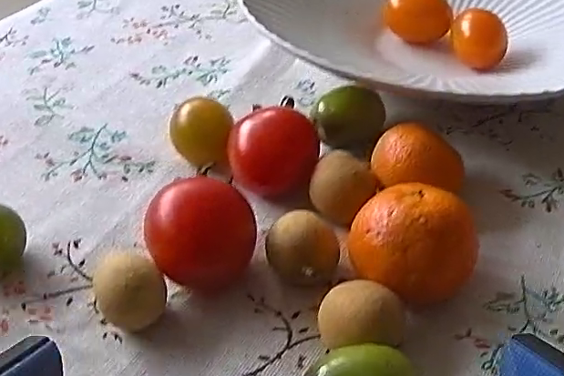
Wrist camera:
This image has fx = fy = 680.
how wide the red tomato @ column 197, row 219 is?
Answer: ~3.7 centimeters.
